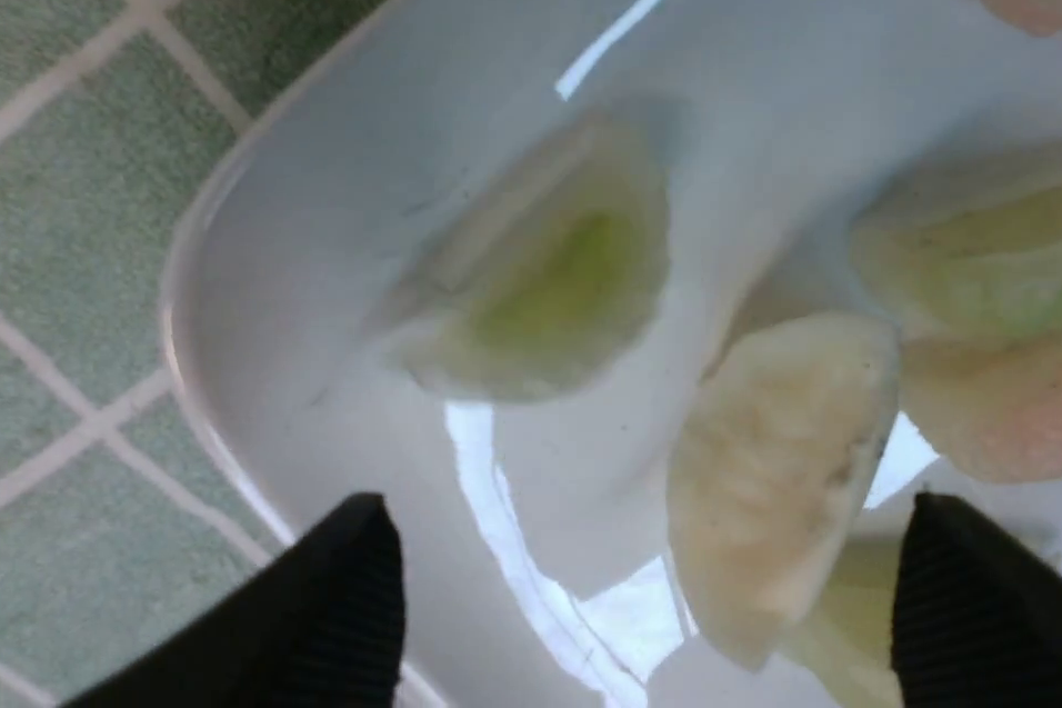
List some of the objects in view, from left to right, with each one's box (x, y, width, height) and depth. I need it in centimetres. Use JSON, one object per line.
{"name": "pale fruit slice", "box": [400, 119, 269, 282], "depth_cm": 14.6}
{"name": "pale fruit slice", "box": [667, 313, 232, 357], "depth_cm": 15.7}
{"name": "pale fruit slice", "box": [783, 539, 119, 169], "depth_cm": 17.9}

